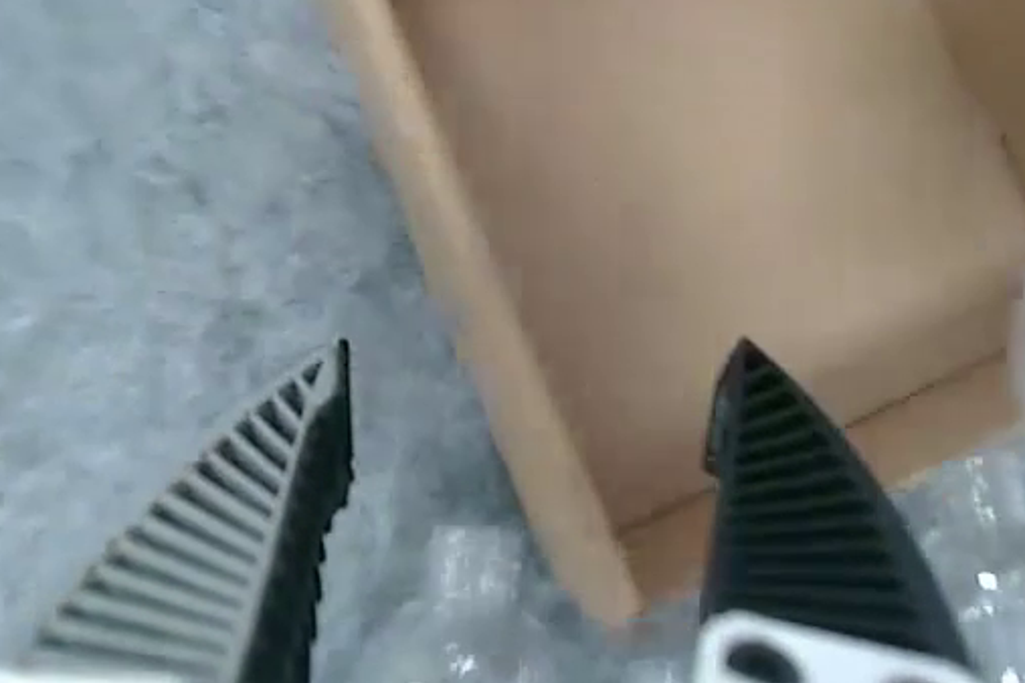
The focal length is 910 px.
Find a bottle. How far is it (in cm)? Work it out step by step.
Pixel: (459, 671)
Edges: (377, 639), (548, 639)
Apparent span = 548 - 377 = 171 px
Actual span ~ 4.1 cm
Distance from the camera = focal length * actual span / apparent span = 910 * 4.1 / 171 = 21.8 cm
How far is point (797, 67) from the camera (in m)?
0.281
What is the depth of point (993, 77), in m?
0.272
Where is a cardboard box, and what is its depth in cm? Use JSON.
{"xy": [728, 59], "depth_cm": 28.0}
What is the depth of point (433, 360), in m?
0.230
